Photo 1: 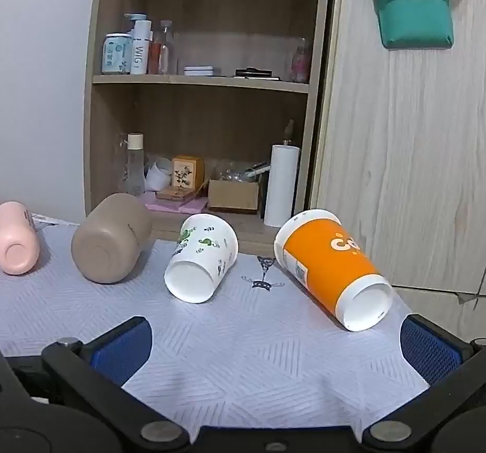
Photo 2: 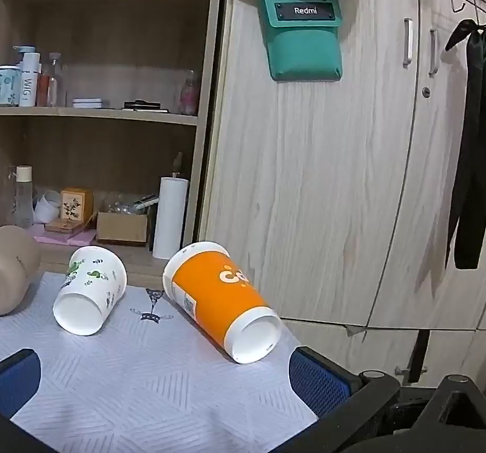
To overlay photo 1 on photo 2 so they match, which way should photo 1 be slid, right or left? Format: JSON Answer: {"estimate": "left"}
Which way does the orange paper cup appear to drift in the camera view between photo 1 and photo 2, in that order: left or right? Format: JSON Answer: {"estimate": "left"}
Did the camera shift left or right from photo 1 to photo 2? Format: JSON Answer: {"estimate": "right"}
